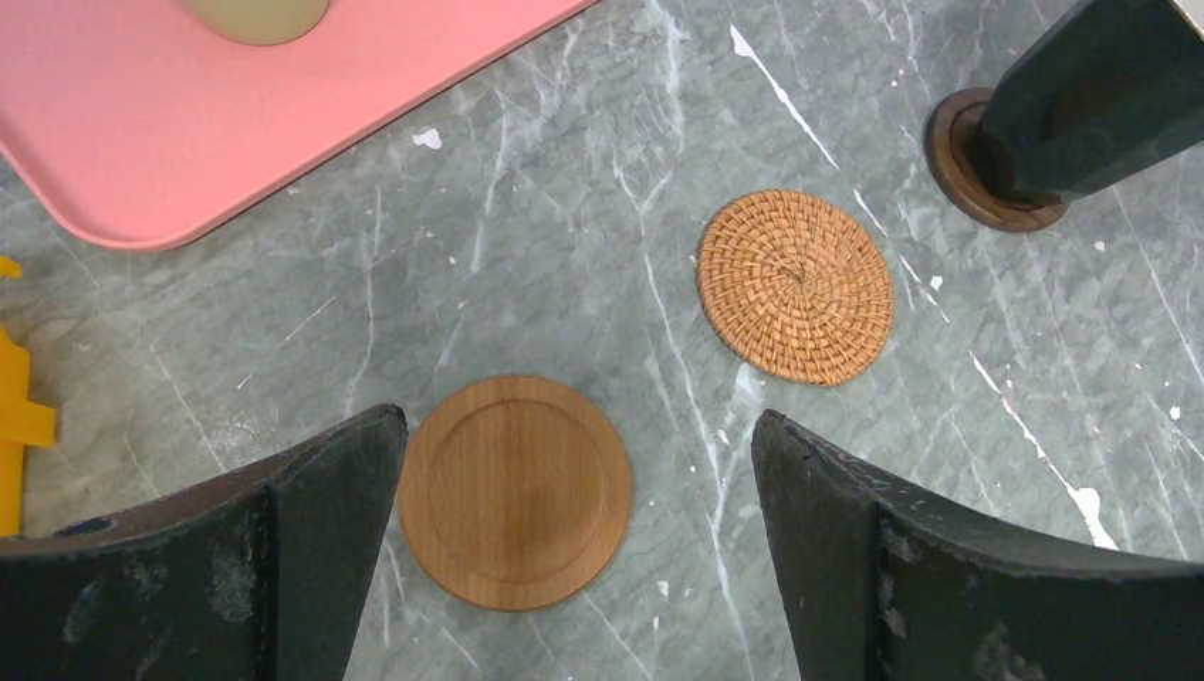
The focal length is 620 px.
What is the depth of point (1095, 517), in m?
0.287
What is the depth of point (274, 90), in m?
0.273
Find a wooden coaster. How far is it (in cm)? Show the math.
Pixel: (516, 471)
Opposite edges: (487, 607), (544, 379)
Apparent size = √((544 - 487)² + (607 - 379)²) = 235 px
True size ≈ 8.9 cm
Depth = focal length · true size / apparent size = 620 · 8.9 / 235 = 23.5 cm
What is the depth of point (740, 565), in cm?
25.2
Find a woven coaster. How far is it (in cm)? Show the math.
Pixel: (795, 291)
Opposite edges: (703, 241), (888, 333)
Apparent size = √((888 - 703)² + (333 - 241)²) = 207 px
True size ≈ 9.9 cm
Depth = focal length · true size / apparent size = 620 · 9.9 / 207 = 29.7 cm
